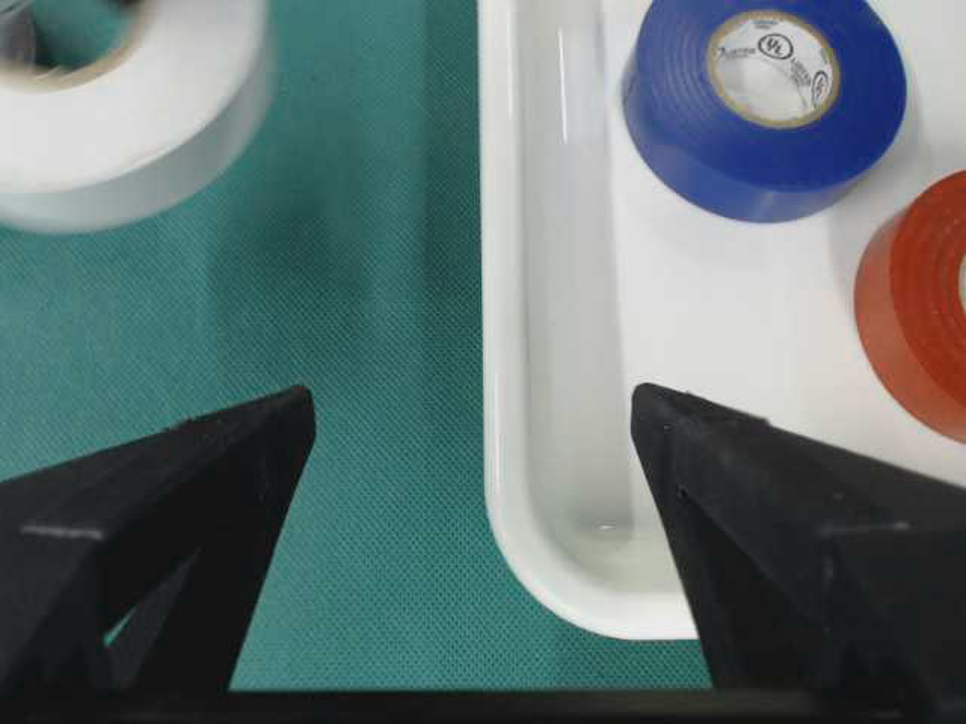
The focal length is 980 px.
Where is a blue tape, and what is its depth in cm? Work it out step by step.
Location: (743, 169)
Opposite edges: (625, 111), (903, 111)
Size in pixels = 903 - 625 = 278 px
Actual size: about 7.4 cm
Distance = focal length * actual size / size in pixels = 980 * 7.4 / 278 = 26.1 cm
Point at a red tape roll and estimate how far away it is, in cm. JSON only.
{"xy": [910, 312], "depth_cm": 24.5}
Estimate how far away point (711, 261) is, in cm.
26.6
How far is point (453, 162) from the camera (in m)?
0.269
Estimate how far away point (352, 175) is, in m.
0.266
